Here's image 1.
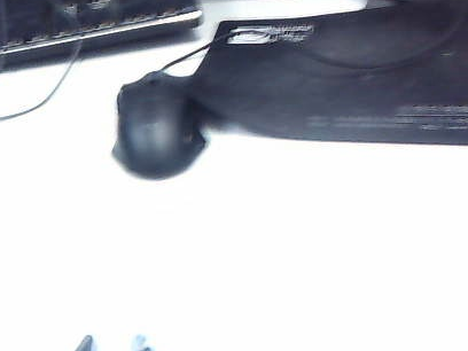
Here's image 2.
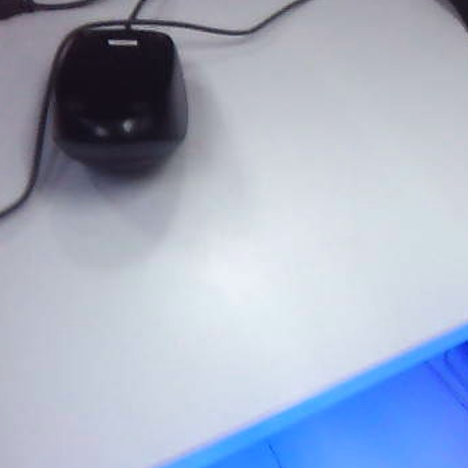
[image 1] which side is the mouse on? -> Left.
